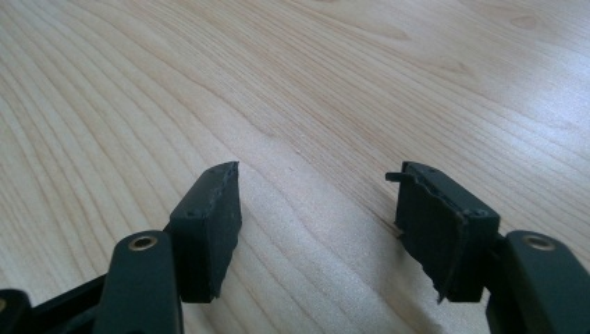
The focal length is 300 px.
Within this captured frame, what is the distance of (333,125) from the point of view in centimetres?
13.0

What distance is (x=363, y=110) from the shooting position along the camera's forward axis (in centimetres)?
13.4

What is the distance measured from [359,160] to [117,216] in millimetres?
93

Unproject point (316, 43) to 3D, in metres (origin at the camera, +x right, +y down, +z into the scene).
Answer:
(0.012, -0.064, 0.158)

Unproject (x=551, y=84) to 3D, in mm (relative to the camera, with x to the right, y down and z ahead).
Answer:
(122, -39, 142)

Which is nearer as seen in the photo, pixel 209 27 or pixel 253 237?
pixel 253 237

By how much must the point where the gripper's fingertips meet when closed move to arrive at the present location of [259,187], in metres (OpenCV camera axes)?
(-0.022, 0.001, 0.003)

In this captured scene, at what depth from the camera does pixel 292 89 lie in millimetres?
141

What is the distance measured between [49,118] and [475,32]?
0.214 m

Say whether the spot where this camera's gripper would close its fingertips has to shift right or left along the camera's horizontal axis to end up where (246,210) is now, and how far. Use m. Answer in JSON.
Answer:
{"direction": "left", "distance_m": 0.026}

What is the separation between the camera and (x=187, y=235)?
62 millimetres

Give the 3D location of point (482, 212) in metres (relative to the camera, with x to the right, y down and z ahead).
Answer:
(0.041, 0.010, 0.066)

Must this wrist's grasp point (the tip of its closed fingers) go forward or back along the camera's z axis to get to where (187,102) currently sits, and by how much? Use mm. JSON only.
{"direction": "forward", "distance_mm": 25}

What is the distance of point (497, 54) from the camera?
153 millimetres

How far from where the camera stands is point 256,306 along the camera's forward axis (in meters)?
0.094

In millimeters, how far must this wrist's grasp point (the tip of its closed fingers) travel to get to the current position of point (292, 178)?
11

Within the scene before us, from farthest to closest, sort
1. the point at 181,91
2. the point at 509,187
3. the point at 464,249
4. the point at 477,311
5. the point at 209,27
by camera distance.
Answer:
1. the point at 209,27
2. the point at 181,91
3. the point at 509,187
4. the point at 477,311
5. the point at 464,249

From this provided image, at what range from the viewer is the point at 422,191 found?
0.079m

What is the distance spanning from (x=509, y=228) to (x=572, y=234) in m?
0.021

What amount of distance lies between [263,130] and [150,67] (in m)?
0.070

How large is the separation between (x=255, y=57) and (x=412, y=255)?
0.380ft

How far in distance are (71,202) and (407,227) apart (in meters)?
0.119

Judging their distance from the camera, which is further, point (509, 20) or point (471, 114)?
point (509, 20)

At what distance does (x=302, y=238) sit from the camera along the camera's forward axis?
10.5cm

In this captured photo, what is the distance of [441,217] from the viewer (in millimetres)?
71

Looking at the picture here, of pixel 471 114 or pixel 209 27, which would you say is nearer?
pixel 471 114

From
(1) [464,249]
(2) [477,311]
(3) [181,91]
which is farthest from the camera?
(3) [181,91]
